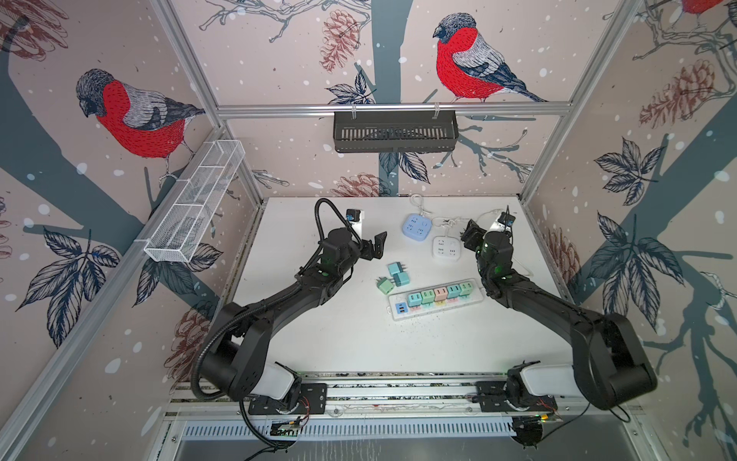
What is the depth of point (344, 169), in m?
1.171
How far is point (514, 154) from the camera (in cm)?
110.0
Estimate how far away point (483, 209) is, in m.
1.176
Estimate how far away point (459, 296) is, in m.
0.897
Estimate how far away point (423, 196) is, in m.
1.260
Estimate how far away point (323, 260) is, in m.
0.675
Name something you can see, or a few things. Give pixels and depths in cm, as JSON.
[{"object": "blue socket white cable", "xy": [421, 210], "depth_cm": 116.5}, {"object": "blue square power socket", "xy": [415, 226], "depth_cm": 108.9}]
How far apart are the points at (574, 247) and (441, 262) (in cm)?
44.4
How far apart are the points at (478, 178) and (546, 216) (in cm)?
30.7
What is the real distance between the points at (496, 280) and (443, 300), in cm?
26.1
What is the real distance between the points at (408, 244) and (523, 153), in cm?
57.7
